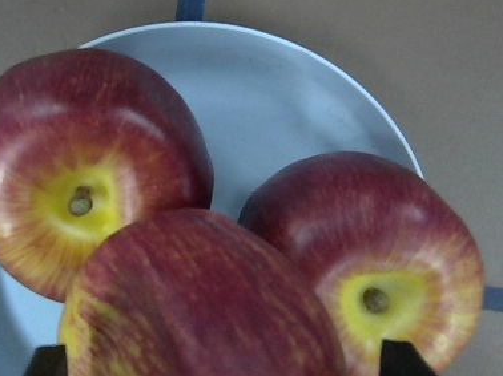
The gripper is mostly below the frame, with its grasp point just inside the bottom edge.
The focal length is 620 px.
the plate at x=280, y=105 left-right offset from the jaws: Right by 2.6 cm.
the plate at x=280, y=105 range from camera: 22.9 cm.
